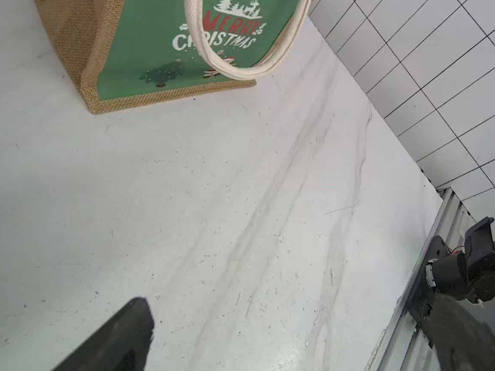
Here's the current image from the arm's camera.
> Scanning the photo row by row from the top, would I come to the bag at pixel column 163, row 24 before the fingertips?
Yes.
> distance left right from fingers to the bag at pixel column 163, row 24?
Left: 11.4 cm.
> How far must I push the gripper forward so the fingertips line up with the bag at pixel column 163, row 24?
22.6 cm.
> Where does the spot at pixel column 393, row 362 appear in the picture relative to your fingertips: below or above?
Below.
